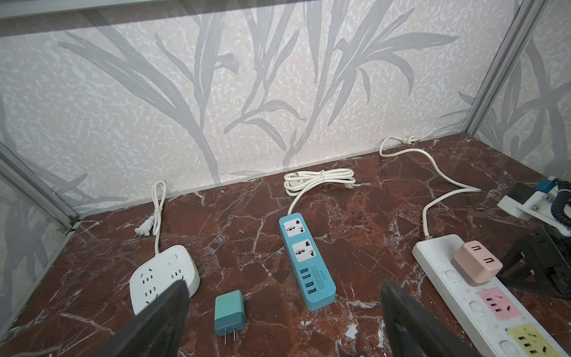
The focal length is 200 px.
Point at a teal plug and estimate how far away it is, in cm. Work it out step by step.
Pixel: (230, 311)
Edges: (214, 318), (244, 315)
Size in the image = sqrt((244 - 214)^2 + (318 - 315)^2) = 30 px
Real size: about 4.5 cm
Distance from the camera = focal length * real size / size in the image = 200 * 4.5 / 30 = 30.0 cm
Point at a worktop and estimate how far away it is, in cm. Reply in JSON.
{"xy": [262, 216], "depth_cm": 45.9}
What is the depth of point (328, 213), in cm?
44.7
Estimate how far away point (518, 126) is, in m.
0.545
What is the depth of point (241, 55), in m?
0.422
